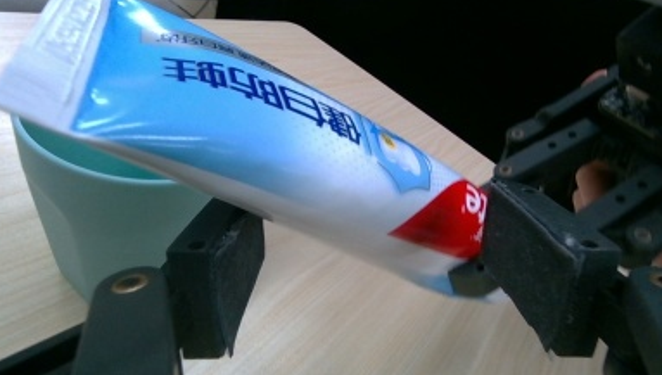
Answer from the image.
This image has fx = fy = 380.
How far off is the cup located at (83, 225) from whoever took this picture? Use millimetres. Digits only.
140
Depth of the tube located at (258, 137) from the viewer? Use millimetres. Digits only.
84
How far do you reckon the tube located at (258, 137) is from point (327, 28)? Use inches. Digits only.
56.0
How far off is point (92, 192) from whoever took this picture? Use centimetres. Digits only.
12.7
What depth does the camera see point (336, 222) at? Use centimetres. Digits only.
9.9
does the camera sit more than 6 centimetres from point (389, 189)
Yes.
